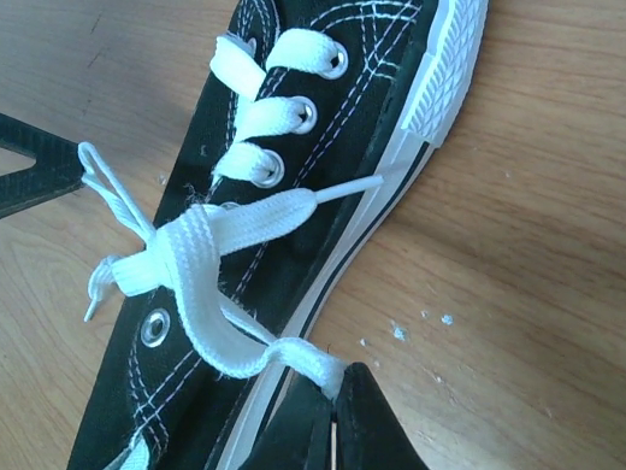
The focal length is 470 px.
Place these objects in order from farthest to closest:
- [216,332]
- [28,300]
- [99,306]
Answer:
1. [28,300]
2. [99,306]
3. [216,332]

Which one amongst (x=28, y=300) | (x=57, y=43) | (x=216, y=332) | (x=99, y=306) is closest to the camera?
(x=216, y=332)

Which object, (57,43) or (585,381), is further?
(57,43)

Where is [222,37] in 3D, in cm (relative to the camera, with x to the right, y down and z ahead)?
(-2.7, -5.8, 13.7)

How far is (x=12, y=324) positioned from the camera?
27.0 cm

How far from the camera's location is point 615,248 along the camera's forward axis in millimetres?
114

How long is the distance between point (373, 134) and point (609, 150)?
0.200ft

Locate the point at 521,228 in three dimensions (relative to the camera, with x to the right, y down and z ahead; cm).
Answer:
(5.7, -0.2, 12.7)

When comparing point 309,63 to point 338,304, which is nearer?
point 309,63

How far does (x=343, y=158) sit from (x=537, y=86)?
60 mm

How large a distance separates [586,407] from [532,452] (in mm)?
18

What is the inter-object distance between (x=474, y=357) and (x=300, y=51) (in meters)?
0.09

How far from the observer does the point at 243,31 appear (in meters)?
0.15

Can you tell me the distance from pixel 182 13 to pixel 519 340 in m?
0.21

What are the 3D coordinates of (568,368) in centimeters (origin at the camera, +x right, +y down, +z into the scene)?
(6.4, 3.3, 11.5)

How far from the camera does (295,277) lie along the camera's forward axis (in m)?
0.13

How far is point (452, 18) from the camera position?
11.7 centimetres

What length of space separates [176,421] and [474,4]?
0.14 meters

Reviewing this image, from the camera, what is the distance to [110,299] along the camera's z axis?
22.4cm

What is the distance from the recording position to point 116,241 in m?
0.23

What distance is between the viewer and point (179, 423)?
0.13 m

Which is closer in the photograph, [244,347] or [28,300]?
[244,347]

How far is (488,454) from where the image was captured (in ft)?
0.40
